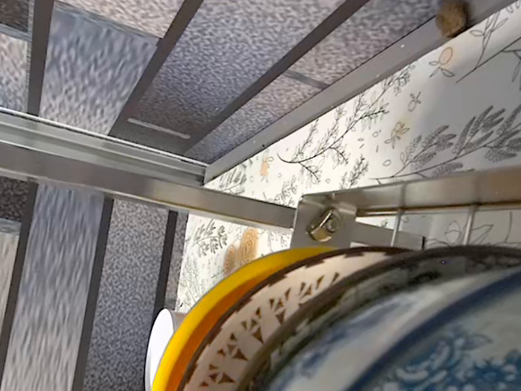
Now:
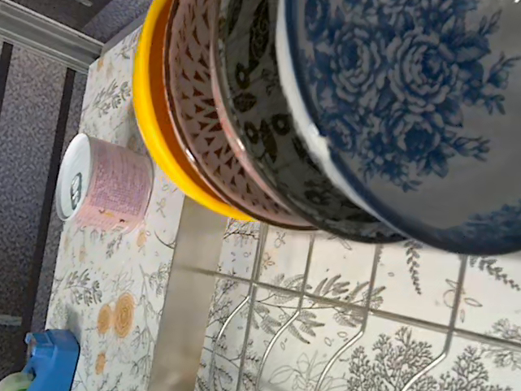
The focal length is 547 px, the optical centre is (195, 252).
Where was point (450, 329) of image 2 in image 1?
out of view
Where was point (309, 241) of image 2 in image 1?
out of view
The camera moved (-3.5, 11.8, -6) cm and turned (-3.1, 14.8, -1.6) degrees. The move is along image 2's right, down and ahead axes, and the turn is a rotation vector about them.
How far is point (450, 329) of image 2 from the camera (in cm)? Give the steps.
In image 1: out of view, so can't triangulate
Depth: about 23.3 cm
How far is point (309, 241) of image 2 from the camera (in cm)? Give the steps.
In image 1: out of view, so can't triangulate
Depth: about 31.3 cm
